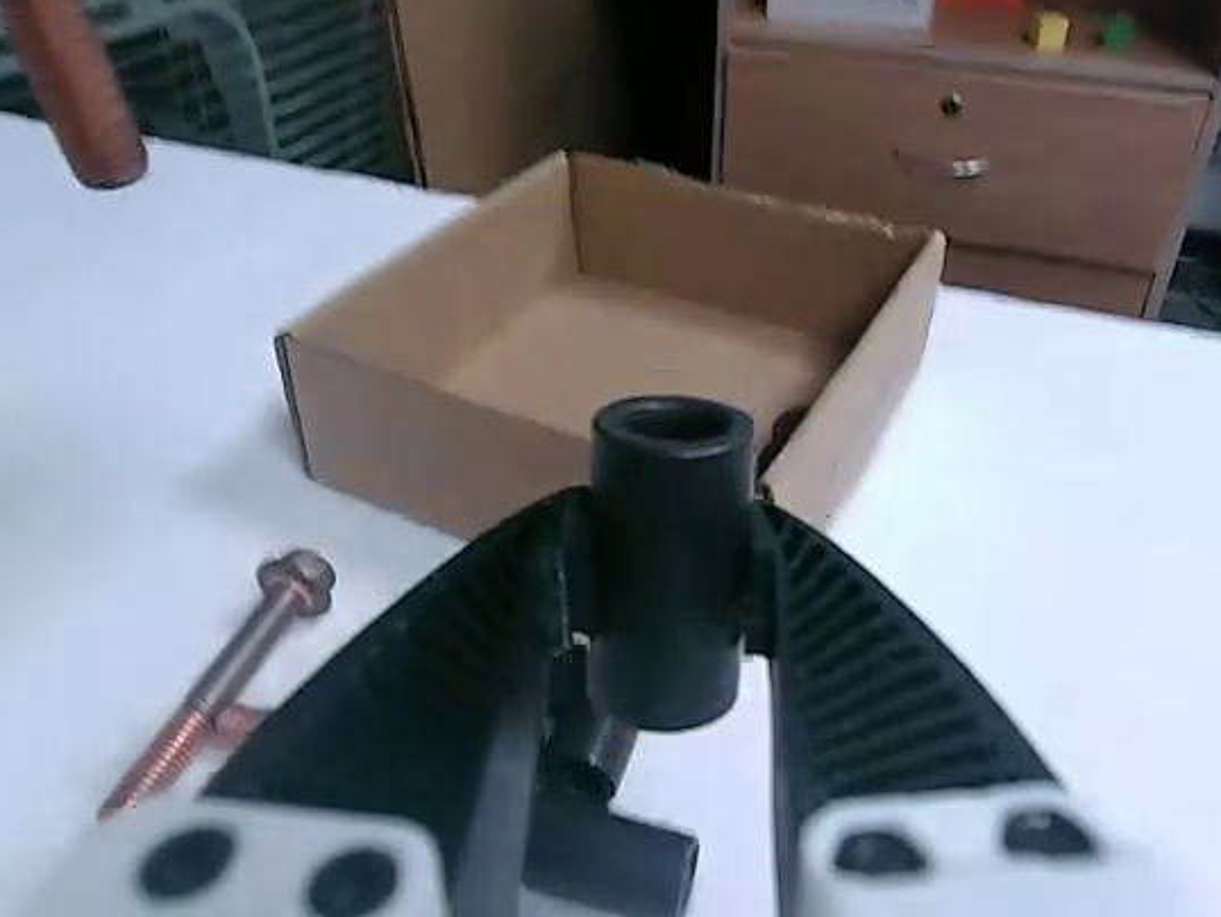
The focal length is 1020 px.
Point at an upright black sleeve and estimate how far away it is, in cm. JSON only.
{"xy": [670, 475], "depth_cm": 11.7}
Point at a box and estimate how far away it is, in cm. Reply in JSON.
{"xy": [411, 398], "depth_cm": 27.3}
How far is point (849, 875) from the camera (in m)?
0.073
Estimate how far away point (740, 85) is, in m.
1.210
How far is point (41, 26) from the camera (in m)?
0.129
